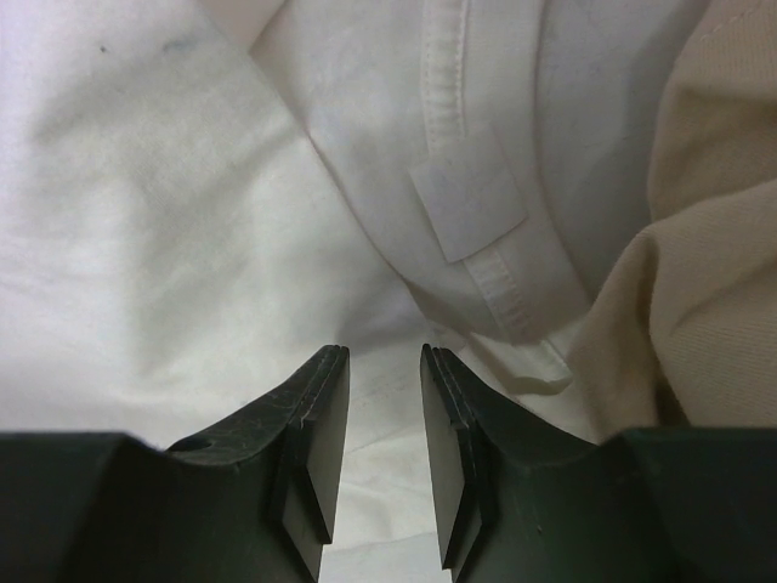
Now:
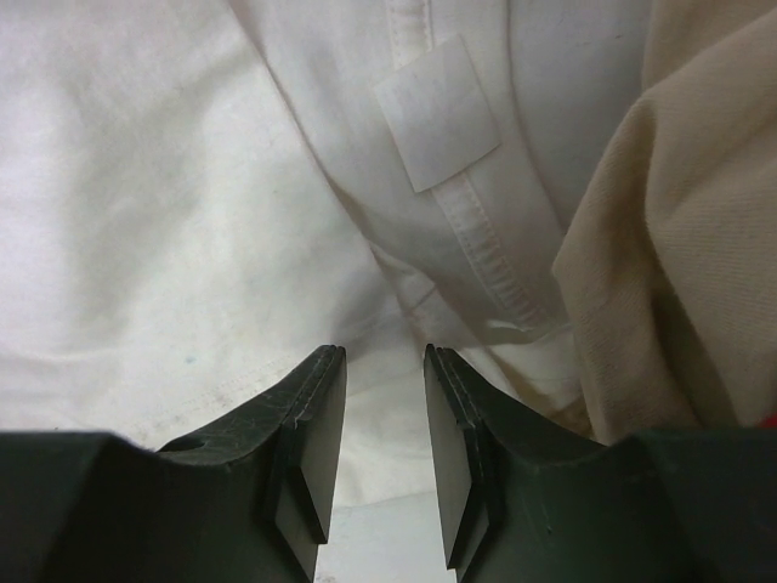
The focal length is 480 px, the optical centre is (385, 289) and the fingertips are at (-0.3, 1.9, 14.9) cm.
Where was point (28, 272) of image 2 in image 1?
[95, 332]
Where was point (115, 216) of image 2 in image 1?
[174, 284]
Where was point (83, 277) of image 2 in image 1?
[143, 337]
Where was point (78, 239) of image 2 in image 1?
[140, 306]
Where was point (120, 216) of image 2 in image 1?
[178, 283]
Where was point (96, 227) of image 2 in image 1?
[157, 294]
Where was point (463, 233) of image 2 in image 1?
[492, 300]
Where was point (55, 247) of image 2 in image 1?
[120, 312]
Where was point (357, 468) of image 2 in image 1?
[388, 506]
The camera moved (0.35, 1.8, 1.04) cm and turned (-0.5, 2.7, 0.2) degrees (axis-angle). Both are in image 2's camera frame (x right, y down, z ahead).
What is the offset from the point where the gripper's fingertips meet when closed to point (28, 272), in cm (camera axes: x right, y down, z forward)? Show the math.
Same point in image 1: (95, 332)
Lens distortion: small
With the camera's turn undone = (95, 332) rotated by (0.5, -2.7, -0.2) degrees = (64, 330)
Parallax in y = 330 - 272 = 58 px
Pixels from centre = 330 - 289 = 41 px
Depth = (focal length * move down - pixels from centre * move ahead) / parallax = (480 * 1.8 - 41 * 1.04) / 58 = (864 - 42.64) / 58 = 821.36 / 58 = 14.2 cm
Right of the camera = (x - centre x) * depth / focal length = (28 - 385) * 14.2 / 480 = -10.6 cm
Down from the camera = (y - centre y) * depth / focal length = (272 - 289) * 14.2 / 480 = -0.5 cm
From the fingertips = (right, down, depth) - fingertips = (-10.6, -0.5, 14.2) - (-0.3, 1.9, 14.9) = (-10.3, -2.4, -0.7) cm
Between the fingers? no
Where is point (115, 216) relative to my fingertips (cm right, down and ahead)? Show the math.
Same point in image 1: (174, 284)
Lens distortion: small
With the camera's turn undone = (174, 284) rotated by (0.5, -2.7, -0.2) degrees = (146, 280)
Parallax in y = 280 - 216 = 64 px
Pixels from centre = 280 - 289 = -9 px
Depth = (focal length * move down - pixels from centre * move ahead) / parallax = (480 * 1.8 - (-9) * 1.04) / 64 = (864 - (-9.36)) / 64 = 873.36 / 64 = 13.6 cm
Right of the camera = (x - centre x) * depth / focal length = (115 - 385) * 13.6 / 480 = -7.7 cm
Down from the camera = (y - centre y) * depth / focal length = (216 - 289) * 13.6 / 480 = -2.1 cm
From the fingertips = (right, down, depth) - fingertips = (-7.7, -2.1, 13.6) - (-0.3, 1.9, 14.9) = (-7.4, -4.0, -1.3) cm
Between the fingers? no
